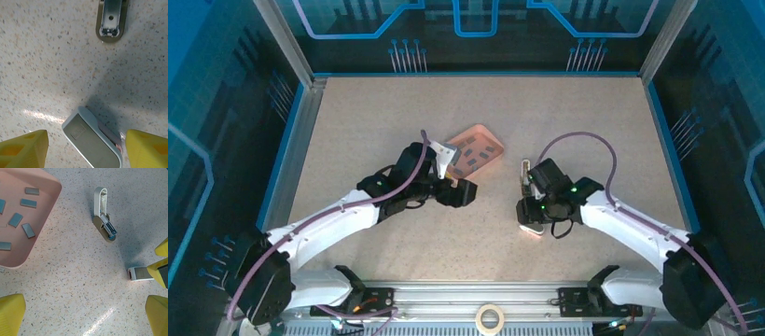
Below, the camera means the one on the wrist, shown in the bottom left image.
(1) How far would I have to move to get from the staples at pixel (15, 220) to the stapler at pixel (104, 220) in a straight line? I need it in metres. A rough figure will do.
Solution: 0.17 metres
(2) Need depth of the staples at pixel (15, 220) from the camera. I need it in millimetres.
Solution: 233 millimetres
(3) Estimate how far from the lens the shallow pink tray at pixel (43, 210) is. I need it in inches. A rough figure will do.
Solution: 10 inches
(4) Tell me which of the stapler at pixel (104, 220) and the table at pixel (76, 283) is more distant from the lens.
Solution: The stapler
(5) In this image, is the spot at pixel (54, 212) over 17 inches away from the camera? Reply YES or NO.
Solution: NO
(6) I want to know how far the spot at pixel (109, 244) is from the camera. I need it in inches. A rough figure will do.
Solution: 12 inches
